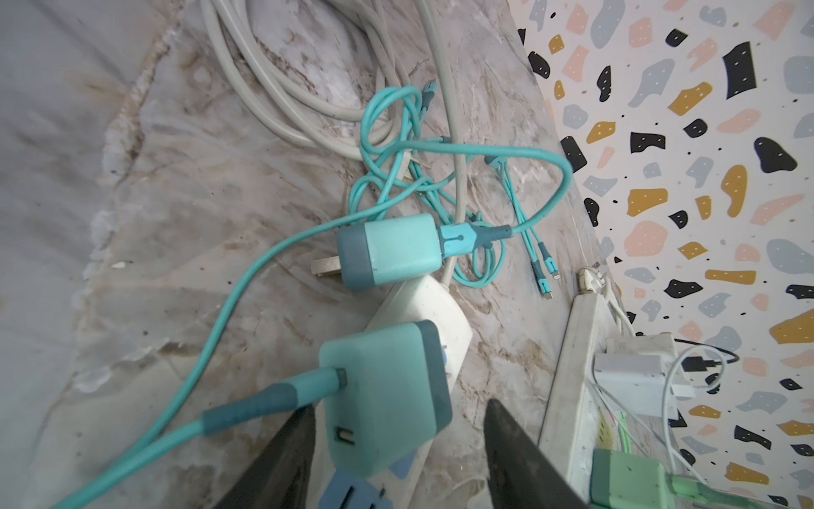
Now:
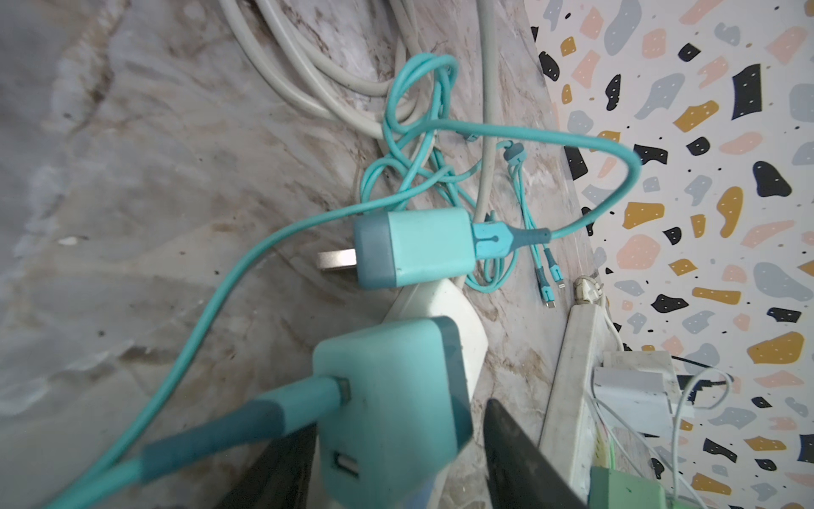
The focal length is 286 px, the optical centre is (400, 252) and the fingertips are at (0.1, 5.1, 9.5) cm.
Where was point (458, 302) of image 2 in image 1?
[439, 296]
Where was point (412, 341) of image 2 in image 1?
[396, 338]
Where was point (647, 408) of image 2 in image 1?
[646, 390]
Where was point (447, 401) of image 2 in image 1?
[426, 385]
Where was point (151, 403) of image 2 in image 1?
[184, 386]
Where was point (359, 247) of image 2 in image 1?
[342, 253]
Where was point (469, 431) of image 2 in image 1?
[449, 410]
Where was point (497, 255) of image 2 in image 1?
[463, 252]
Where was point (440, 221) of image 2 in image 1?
[409, 226]
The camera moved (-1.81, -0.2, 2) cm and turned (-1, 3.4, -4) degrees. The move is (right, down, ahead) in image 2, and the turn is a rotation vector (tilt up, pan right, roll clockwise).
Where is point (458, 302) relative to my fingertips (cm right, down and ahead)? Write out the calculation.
Same point in image 1: (439, 296)
Lens distortion: small
With the camera's turn undone = (439, 296) rotated by (1, -3.4, 4) degrees = (419, 293)
Disparity in x = 419 - 458 = -39 px
Pixels from centre = 419 - 400 = 19 px
Depth = (focal length * move right - pixels from centre * move ahead) / disparity = (286 * (-1.81) - 19 * 2) / (-39) = (-517.66 - 38) / (-39) = -555.66 / (-39) = 14.2 cm
Right of the camera ~ 2.9 cm
Down from the camera ~ 2.3 cm
From the fingertips = (right, down, depth) - fingertips = (2.9, 2.3, 14.2) - (0.1, 5.1, 9.5) = (2.8, -2.8, 4.7) cm
Between the fingers? no
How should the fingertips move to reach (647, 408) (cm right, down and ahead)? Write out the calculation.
Same point in image 1: (646, 390)
Lens distortion: small
With the camera's turn undone = (646, 390) rotated by (1, -3.4, 4) degrees = (607, 393)
Disparity in x = 607 - 647 = -40 px
Pixels from centre = 607 - 400 = 207 px
Depth = (focal length * move right - pixels from centre * move ahead) / disparity = (286 * (-1.81) - 207 * 2) / (-40) = (-517.66 - 414) / (-40) = -931.66 / (-40) = 23.3 cm
Right of the camera ~ 20.2 cm
Down from the camera ~ 11.9 cm
From the fingertips = (right, down, depth) - fingertips = (20.2, 11.9, 23.3) - (0.1, 5.1, 9.5) = (20.1, 6.8, 13.8) cm
Between the fingers? no
